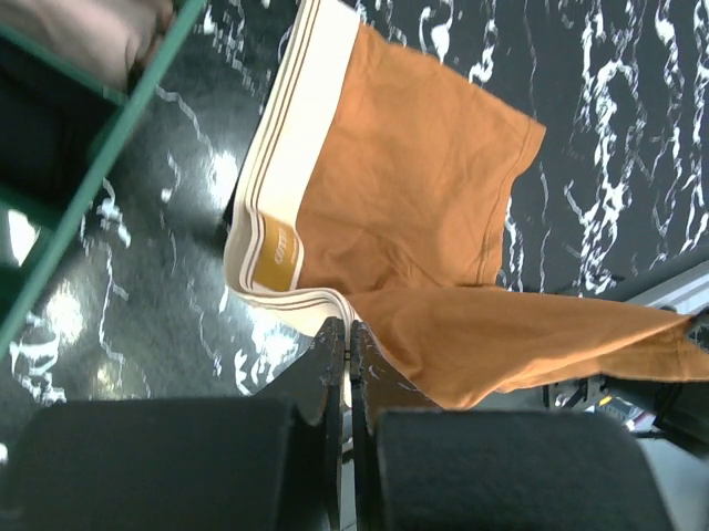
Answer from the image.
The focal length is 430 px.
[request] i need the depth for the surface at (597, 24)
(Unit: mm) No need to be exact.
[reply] approx. 352 millimeters
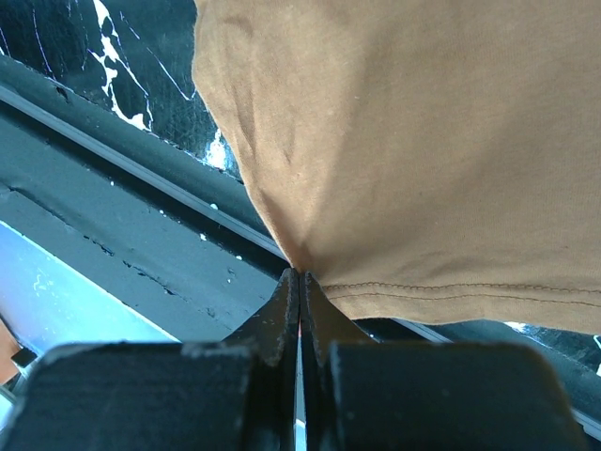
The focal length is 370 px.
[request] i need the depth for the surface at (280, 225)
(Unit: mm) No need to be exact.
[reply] approx. 138 millimeters
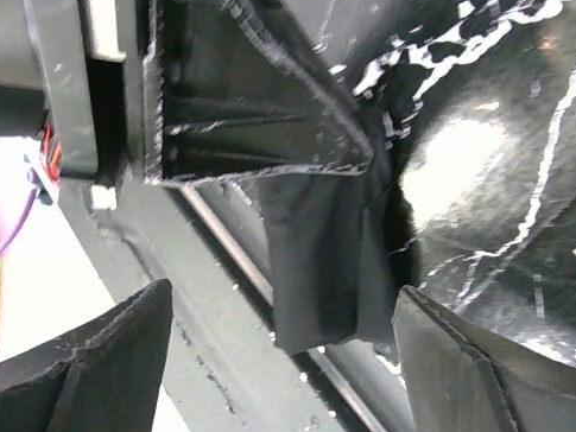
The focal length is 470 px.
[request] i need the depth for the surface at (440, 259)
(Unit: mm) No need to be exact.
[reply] approx. 175 millimeters
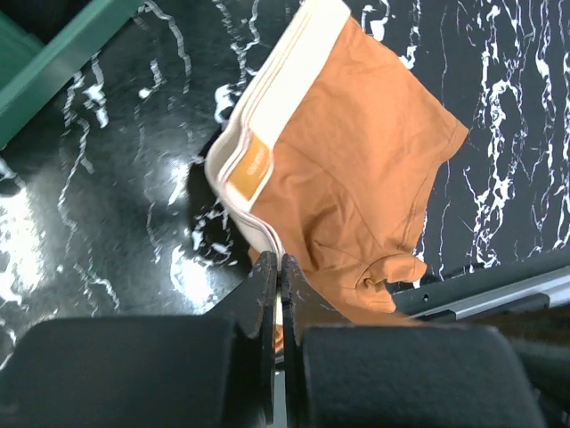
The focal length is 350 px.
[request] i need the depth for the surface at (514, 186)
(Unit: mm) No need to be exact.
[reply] approx. 416 millimeters
